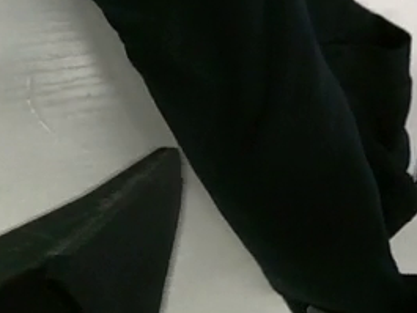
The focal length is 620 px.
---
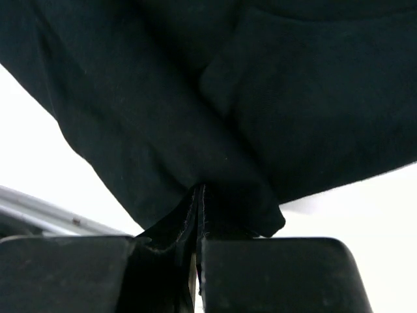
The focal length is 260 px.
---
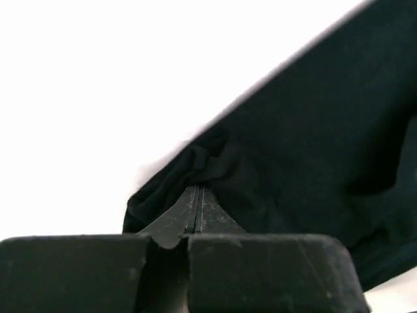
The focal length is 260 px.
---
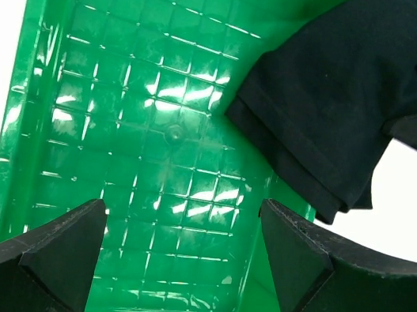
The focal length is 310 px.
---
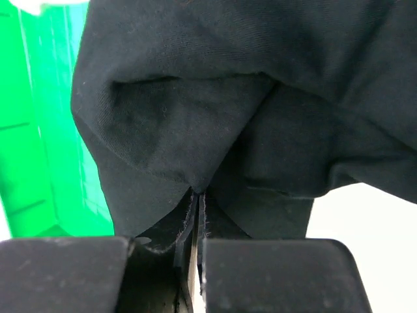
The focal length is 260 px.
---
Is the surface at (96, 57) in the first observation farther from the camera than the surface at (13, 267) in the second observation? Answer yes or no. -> Yes
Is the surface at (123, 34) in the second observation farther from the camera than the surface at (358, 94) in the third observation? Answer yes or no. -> No
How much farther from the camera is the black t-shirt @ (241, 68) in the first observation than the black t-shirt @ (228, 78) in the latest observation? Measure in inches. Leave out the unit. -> 4.0
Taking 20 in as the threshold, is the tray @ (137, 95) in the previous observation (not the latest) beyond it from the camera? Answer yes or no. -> No
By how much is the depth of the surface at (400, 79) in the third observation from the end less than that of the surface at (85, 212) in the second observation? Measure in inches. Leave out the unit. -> 3.3
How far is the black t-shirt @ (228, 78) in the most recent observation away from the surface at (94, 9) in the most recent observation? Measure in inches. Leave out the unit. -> 2.9
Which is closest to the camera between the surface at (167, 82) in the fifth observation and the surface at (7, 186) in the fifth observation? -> surface at (167, 82) in the fifth observation
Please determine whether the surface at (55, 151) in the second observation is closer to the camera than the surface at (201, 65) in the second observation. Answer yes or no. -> No
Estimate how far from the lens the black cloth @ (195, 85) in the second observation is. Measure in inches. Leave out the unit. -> 4.7
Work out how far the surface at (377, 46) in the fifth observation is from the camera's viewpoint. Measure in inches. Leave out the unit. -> 4.2
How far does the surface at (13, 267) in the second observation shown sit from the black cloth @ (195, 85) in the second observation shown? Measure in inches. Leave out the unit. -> 4.0
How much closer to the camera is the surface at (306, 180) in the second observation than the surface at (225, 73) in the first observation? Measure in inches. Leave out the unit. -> 3.7
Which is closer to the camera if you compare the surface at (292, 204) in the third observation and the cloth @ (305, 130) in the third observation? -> cloth @ (305, 130) in the third observation
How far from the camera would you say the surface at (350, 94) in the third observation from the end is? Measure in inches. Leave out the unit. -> 5.9
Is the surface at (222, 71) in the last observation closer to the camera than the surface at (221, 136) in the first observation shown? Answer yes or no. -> Yes
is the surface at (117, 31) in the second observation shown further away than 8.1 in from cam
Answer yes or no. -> No
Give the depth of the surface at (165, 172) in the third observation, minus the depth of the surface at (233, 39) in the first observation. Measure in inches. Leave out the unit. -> -2.5
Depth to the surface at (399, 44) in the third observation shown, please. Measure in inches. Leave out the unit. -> 5.4
